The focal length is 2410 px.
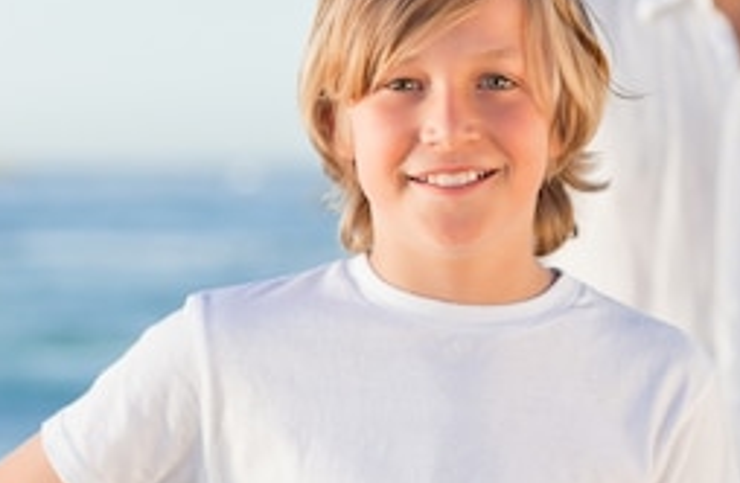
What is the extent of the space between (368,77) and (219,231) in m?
51.2

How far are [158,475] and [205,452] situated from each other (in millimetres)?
50

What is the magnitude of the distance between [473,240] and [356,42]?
0.68 feet

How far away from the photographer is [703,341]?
141 inches

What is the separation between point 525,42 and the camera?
2171 millimetres

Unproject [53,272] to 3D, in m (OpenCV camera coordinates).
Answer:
(-4.80, 0.46, 36.79)

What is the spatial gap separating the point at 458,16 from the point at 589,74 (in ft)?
0.62

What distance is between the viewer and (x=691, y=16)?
3.67 meters

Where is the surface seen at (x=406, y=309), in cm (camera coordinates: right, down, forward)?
(3, 6, 222)

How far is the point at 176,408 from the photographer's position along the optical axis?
222 cm

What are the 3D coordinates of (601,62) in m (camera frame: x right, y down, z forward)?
(0.22, -0.17, 2.28)

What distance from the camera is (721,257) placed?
3592mm

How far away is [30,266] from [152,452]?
35.7 meters

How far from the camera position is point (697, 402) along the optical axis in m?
2.23

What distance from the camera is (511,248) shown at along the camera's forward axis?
2.23m

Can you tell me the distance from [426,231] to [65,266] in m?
36.6

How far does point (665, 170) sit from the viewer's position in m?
3.61

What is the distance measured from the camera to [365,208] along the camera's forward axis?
2343 mm
